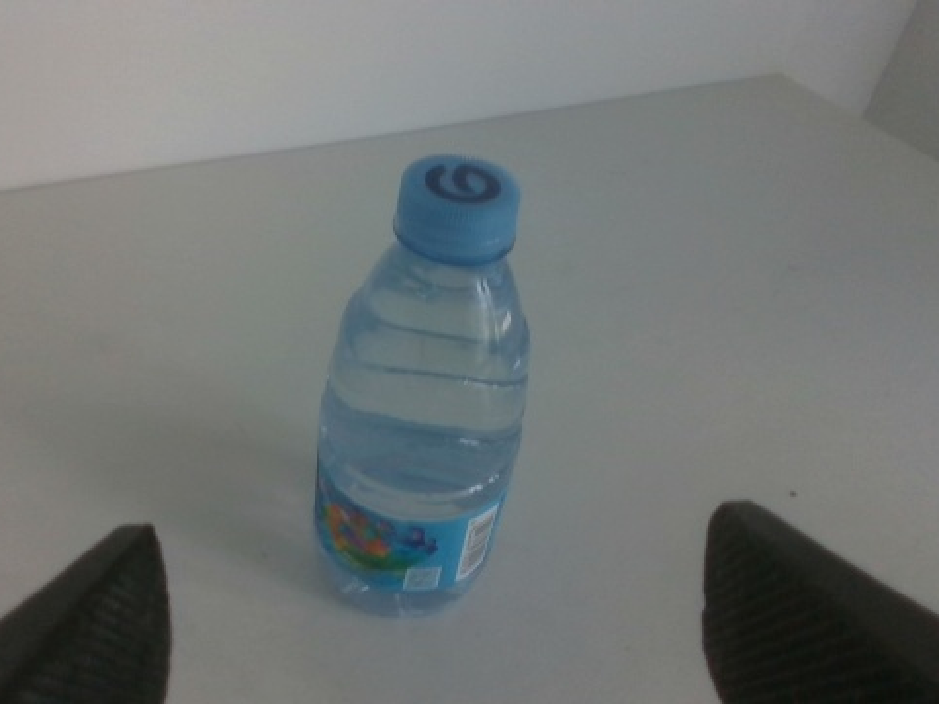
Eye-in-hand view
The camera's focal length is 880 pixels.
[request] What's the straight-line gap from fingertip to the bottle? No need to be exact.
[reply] 5 in.
